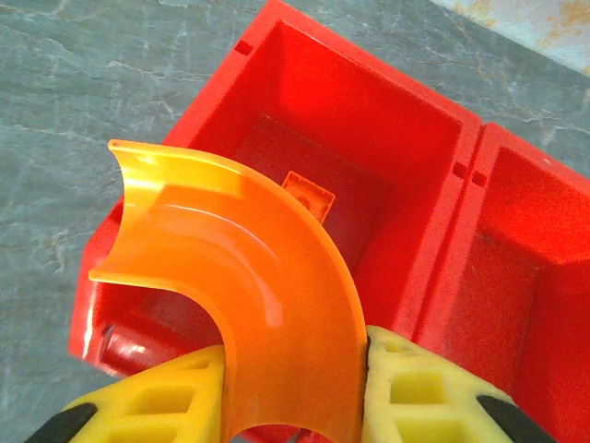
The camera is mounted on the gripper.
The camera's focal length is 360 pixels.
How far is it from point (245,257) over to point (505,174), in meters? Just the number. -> 0.162
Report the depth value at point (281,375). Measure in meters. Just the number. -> 0.085
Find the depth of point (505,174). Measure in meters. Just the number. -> 0.188
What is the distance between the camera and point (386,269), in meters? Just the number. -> 0.172
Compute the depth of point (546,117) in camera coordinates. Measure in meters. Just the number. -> 0.297
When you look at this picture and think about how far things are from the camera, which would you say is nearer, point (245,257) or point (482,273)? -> point (245,257)
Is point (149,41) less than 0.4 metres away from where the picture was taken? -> yes
